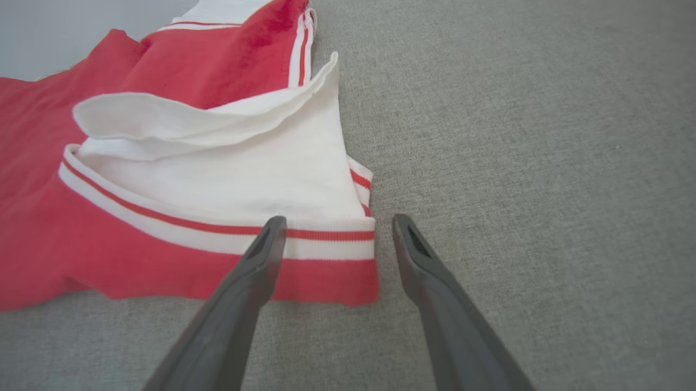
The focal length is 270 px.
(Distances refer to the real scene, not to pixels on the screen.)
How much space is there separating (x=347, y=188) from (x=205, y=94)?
12.0 centimetres

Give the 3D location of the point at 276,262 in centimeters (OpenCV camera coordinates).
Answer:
(-2.6, 1.7, 9.4)

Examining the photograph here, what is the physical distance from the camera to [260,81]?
0.575 ft

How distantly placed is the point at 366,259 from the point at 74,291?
0.149 meters

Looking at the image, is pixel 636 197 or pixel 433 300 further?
pixel 636 197

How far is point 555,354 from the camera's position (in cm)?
9.2

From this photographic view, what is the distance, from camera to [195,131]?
0.137m

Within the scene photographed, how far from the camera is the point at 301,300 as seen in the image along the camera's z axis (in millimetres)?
112

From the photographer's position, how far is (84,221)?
12.7cm

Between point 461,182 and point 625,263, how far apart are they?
0.228 feet

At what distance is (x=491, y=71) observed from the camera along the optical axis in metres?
0.155

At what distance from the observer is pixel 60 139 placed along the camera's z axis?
0.567ft

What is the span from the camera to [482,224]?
0.374ft

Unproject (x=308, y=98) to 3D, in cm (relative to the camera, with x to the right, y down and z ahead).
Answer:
(-2.3, -6.6, 15.1)

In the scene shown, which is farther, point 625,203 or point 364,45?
point 364,45

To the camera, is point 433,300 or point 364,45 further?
point 364,45

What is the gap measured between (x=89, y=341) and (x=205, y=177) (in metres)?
0.094

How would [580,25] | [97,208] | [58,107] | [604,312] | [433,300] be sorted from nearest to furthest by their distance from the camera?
[433,300], [604,312], [97,208], [580,25], [58,107]

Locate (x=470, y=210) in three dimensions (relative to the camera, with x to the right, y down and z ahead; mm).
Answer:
(53, -2, 117)

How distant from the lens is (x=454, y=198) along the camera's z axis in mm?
121

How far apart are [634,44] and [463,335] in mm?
220

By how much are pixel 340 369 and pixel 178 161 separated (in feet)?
0.419

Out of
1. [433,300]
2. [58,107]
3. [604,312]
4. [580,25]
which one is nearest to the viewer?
[433,300]
